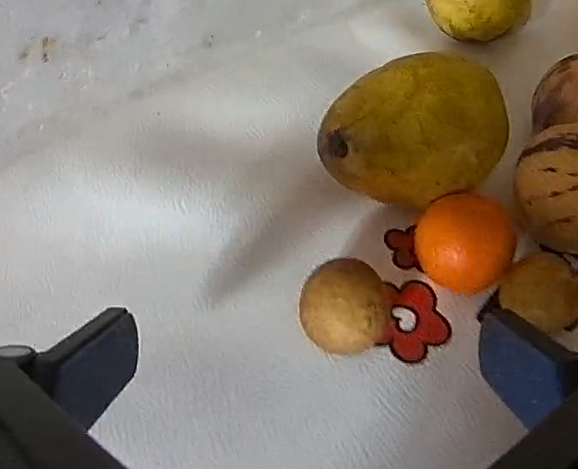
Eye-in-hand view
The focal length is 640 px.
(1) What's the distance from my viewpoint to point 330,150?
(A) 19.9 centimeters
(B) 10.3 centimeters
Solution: A
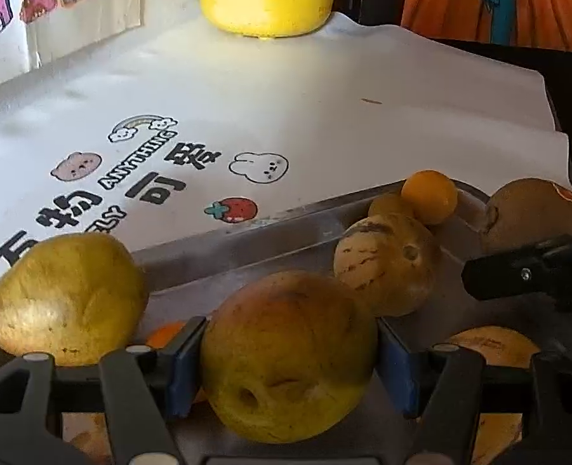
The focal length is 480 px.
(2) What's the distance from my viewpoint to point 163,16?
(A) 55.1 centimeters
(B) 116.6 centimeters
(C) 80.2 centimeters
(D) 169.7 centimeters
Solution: A
